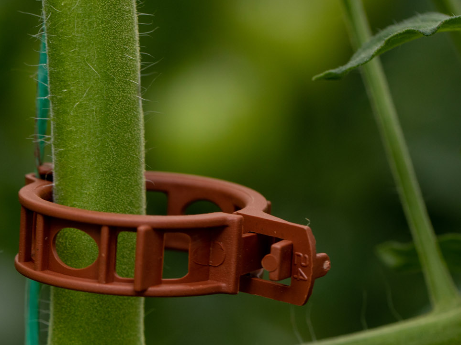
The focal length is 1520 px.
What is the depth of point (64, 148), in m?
0.168
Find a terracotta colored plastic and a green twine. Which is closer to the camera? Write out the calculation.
Terracotta colored plastic: pixel (201, 237), depth ≈ 16.1 cm
Green twine: pixel (33, 297), depth ≈ 18.4 cm
Compare the depths: 16.1 < 18.4
Closer: terracotta colored plastic
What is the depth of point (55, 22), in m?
0.165
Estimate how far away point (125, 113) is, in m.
0.167
